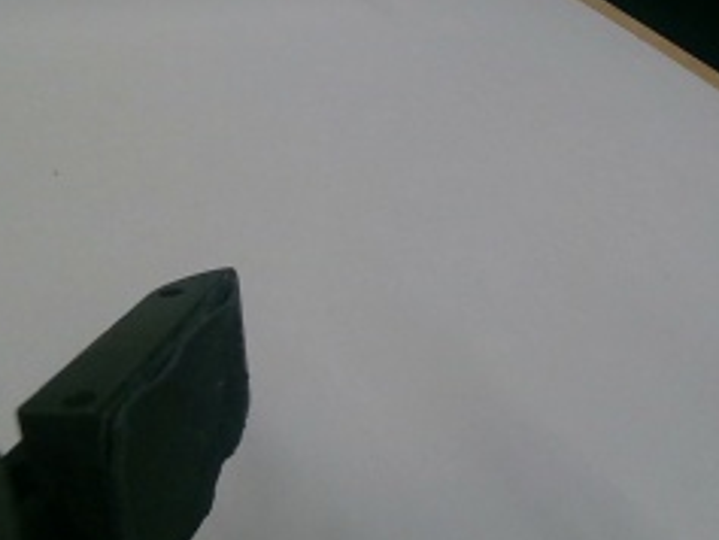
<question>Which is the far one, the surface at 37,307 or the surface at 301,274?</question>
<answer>the surface at 301,274</answer>
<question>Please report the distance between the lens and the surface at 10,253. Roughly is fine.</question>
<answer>19 centimetres</answer>
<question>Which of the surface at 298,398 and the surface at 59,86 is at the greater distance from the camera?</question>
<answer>the surface at 59,86</answer>
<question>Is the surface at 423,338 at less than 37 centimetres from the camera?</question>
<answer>yes</answer>
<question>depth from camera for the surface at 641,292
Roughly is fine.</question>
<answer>24 centimetres</answer>
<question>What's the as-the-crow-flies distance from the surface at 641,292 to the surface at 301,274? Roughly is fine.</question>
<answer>13 centimetres</answer>
